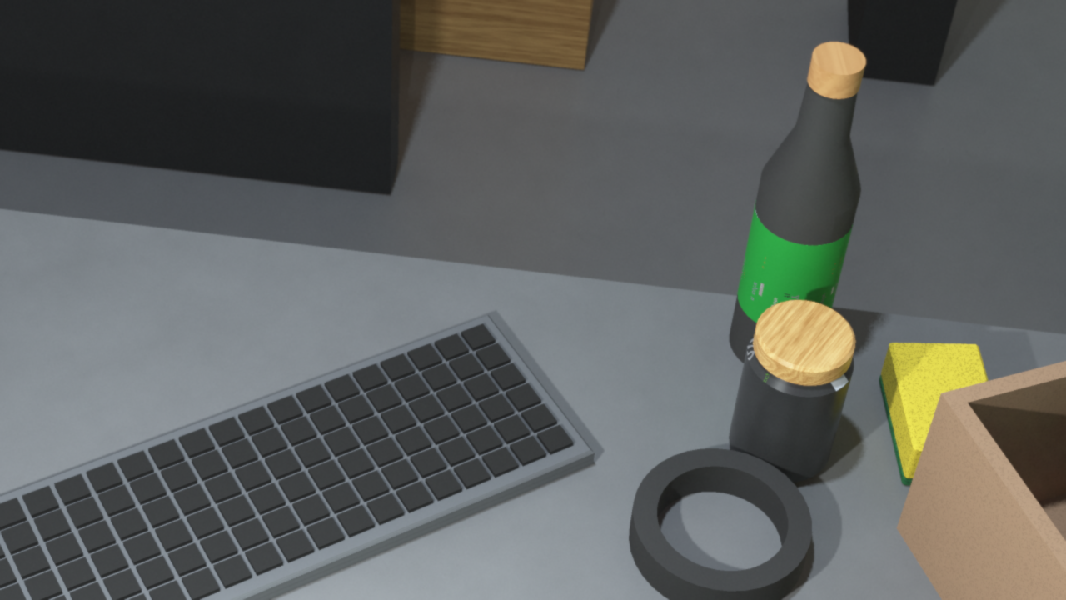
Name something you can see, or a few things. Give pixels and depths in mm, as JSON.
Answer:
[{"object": "bottle", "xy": [804, 199], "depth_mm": 1067}, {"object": "keyboard", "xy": [295, 480], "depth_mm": 1062}]

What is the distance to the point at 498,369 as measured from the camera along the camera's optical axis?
44.63 inches

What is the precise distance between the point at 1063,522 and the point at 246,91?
1243 millimetres

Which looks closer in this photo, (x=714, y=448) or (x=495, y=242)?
(x=714, y=448)

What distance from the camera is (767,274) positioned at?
3.655ft

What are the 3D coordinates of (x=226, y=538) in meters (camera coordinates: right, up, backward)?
(-0.173, -0.134, -1.030)

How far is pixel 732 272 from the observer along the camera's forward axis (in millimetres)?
2125

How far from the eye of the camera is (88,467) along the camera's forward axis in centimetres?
106.3

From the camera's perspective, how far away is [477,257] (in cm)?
211.6

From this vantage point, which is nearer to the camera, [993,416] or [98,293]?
[993,416]

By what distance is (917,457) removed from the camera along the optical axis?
109.1cm

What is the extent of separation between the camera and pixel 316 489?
1062 millimetres

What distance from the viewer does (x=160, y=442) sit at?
107.9cm

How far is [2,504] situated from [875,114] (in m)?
1.548

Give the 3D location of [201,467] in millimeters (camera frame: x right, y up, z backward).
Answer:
(-193, -97, -1065)

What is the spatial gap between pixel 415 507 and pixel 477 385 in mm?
102

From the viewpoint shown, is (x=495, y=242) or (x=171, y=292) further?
(x=495, y=242)

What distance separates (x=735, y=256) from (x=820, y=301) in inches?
40.25
